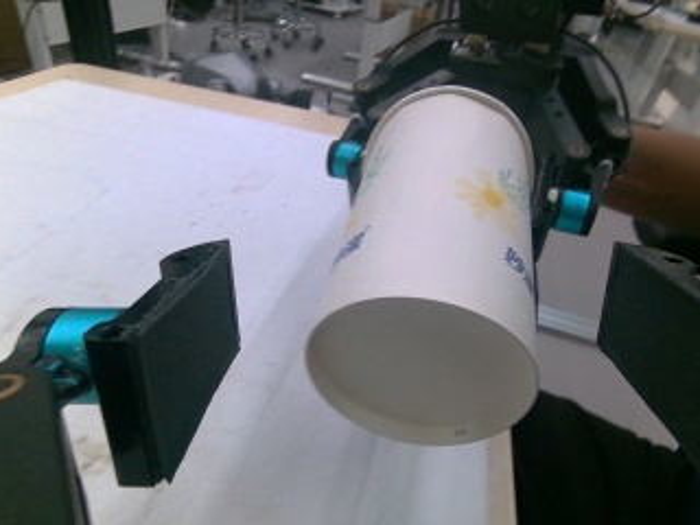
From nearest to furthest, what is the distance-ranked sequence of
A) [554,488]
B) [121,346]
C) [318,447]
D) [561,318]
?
[121,346], [318,447], [554,488], [561,318]

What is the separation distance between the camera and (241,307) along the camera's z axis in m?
0.298

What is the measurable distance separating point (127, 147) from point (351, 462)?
36.9 cm

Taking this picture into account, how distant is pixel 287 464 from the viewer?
219 mm

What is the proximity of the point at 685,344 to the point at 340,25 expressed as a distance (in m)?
4.749

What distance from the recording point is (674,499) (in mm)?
327

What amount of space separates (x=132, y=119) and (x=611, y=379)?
3.620 ft

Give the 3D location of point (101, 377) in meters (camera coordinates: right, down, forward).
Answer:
(-0.035, 0.016, 0.068)

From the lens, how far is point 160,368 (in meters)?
0.072

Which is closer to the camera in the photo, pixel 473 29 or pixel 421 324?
pixel 421 324

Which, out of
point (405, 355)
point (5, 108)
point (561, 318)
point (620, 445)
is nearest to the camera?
point (405, 355)

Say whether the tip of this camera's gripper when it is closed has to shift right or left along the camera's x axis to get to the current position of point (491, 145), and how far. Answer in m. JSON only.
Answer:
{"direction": "right", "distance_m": 0.027}

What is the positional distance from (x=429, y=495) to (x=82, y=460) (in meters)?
0.154

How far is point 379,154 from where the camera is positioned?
5.90 inches

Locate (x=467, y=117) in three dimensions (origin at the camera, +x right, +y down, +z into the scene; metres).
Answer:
(0.038, -0.047, 0.150)

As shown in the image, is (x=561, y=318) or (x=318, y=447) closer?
(x=318, y=447)

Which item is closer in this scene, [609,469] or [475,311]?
[475,311]

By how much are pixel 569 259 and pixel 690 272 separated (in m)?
1.569

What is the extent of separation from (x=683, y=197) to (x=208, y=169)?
378mm

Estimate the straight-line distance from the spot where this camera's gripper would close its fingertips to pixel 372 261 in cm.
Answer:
1.8

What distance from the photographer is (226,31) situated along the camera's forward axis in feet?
10.748

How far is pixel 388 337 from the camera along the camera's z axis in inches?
3.42

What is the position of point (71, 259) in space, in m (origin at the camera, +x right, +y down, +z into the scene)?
(-0.179, -0.002, 0.315)

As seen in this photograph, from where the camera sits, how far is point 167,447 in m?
0.074

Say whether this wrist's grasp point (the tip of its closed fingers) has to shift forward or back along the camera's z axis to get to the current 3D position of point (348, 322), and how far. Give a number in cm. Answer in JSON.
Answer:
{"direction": "back", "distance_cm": 2.6}

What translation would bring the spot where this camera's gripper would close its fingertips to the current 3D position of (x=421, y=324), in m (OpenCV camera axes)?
(-0.002, 0.005, -0.022)

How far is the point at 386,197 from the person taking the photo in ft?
0.407
